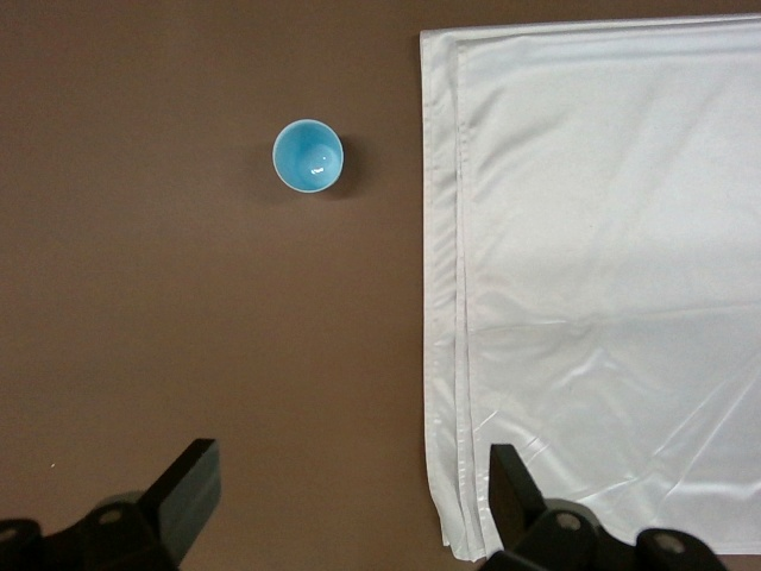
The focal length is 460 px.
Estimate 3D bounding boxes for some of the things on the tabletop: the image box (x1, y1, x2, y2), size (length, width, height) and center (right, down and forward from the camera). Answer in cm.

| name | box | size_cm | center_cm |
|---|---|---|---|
| light blue cup | [272, 119, 344, 193] | [7.5, 7.4, 6.0] | [-8.3, -14.9, 54.5] |

